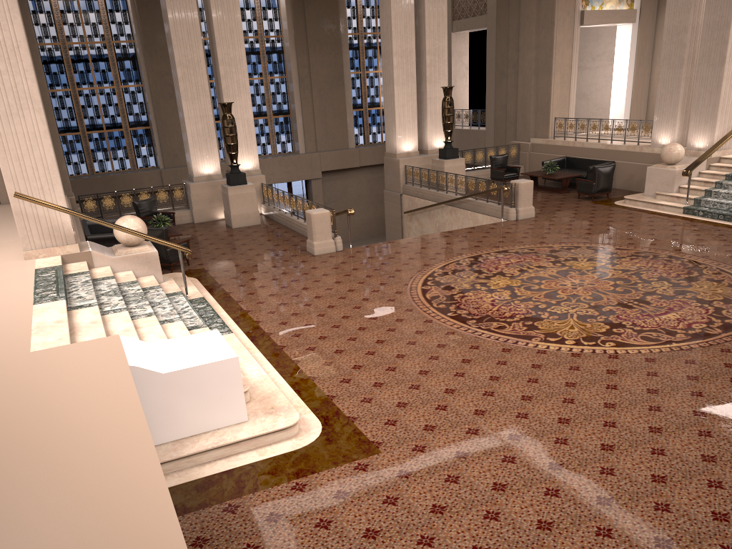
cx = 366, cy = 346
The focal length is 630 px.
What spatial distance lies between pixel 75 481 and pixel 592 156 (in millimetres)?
17058

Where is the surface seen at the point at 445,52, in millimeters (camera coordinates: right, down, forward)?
(2232, -8240, 17636)

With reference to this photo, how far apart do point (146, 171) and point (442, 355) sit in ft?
56.8

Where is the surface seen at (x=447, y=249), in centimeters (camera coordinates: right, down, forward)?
(155, -186, 1202)

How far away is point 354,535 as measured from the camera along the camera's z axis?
4.57 metres

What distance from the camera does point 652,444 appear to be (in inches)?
214

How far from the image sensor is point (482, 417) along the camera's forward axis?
6.04 m

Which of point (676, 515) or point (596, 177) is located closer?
point (676, 515)

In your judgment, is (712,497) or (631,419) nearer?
(712,497)

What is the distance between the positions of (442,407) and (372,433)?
2.67 feet

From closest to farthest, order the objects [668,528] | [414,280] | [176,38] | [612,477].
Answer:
[668,528], [612,477], [414,280], [176,38]

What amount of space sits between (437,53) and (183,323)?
43.6 feet

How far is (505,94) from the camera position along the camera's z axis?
20.6 m

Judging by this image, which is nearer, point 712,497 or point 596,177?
point 712,497

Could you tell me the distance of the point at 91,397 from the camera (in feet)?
15.5

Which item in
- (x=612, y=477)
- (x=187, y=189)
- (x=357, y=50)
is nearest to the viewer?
(x=612, y=477)

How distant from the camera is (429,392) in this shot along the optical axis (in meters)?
6.60

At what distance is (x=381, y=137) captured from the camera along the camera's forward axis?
83.6 ft

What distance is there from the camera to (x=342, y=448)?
568 centimetres

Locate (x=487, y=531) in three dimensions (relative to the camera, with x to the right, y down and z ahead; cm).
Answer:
(87, 133, 453)

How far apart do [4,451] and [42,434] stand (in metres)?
0.25

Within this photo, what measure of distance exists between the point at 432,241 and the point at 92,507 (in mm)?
10095

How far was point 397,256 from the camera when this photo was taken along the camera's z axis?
38.6 ft
